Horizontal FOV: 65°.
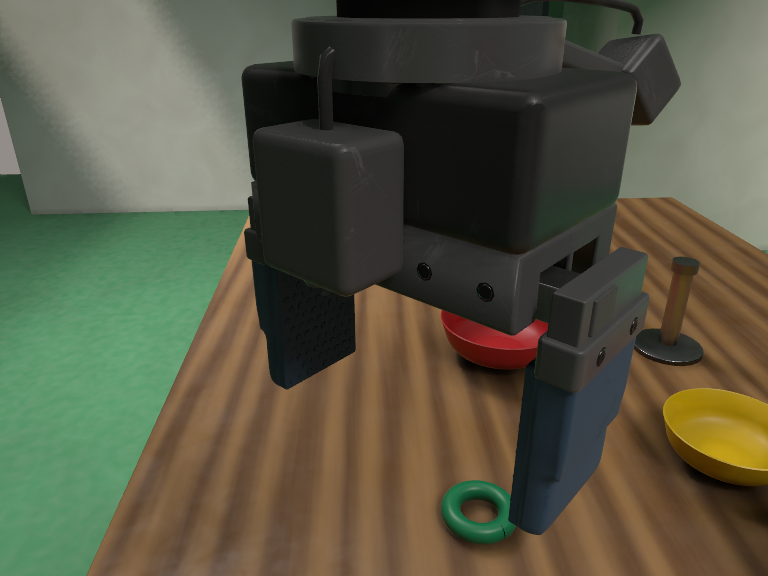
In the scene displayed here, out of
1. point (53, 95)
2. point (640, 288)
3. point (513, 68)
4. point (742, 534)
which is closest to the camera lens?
point (513, 68)

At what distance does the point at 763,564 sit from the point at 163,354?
88.47 inches

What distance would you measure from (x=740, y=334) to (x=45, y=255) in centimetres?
347.4

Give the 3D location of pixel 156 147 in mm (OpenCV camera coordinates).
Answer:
(-1463, -903, 3868)

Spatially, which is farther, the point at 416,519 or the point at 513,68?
the point at 416,519

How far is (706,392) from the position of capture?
2.143 ft

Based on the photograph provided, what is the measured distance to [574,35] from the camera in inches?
132.27

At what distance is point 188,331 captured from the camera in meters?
2.571

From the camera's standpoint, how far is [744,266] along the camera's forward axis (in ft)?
3.503

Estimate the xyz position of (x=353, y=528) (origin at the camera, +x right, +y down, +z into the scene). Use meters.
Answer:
(-0.027, 0.216, 0.540)

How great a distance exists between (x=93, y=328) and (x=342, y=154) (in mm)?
2777

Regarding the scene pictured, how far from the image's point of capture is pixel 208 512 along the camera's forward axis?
557mm

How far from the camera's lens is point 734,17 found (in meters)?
2.838

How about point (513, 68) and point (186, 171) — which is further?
point (186, 171)

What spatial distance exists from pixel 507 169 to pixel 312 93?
0.194ft

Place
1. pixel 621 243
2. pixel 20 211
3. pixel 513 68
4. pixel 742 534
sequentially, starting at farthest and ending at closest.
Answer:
pixel 20 211, pixel 621 243, pixel 742 534, pixel 513 68

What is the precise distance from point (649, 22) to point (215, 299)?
2718 millimetres

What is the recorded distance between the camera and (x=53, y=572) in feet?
4.868

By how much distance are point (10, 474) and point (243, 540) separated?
5.386ft

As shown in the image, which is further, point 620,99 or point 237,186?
point 237,186

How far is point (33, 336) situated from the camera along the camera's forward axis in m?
2.539

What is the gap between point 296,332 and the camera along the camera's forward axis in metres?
0.220

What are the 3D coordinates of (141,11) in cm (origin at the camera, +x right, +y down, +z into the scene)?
(-142.3, -162.2, 353.0)
